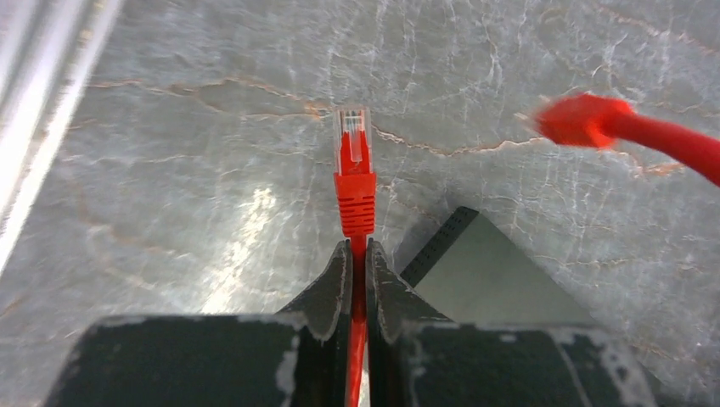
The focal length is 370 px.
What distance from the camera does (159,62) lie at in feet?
0.58

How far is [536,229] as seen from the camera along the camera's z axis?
215mm

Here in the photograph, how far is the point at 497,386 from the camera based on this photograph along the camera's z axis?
3.0 centimetres

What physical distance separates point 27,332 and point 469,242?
0.23 m

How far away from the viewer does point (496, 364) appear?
0.103 feet

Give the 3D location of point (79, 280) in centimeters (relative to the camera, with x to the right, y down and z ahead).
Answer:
(-14.5, 3.8, 18.4)

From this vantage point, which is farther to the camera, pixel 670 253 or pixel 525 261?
pixel 670 253

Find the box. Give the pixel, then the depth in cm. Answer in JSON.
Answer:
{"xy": [483, 271], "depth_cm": 18.7}

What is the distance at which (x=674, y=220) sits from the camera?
228mm

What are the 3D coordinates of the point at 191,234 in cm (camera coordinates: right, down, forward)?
(-9.0, 1.5, 18.9)

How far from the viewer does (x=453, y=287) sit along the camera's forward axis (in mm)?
185

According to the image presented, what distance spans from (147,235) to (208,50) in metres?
0.10

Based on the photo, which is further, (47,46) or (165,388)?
(47,46)

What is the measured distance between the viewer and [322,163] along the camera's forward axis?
0.19 m

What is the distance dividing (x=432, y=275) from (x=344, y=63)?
0.12 metres

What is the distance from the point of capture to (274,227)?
0.636 feet

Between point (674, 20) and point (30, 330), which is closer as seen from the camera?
point (30, 330)

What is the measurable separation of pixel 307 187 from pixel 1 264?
0.15 m
